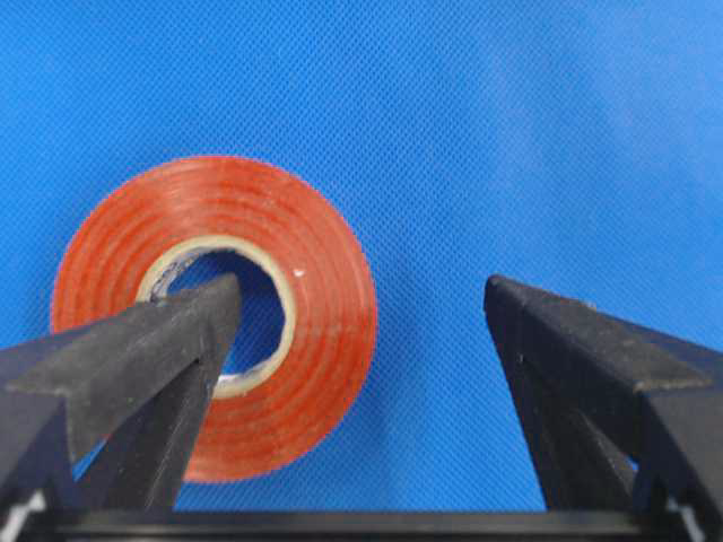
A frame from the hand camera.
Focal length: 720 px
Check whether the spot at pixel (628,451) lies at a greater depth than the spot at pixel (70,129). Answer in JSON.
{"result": false}
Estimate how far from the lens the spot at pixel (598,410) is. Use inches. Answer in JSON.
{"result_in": 4.0}
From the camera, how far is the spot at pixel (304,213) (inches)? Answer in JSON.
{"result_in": 6.5}
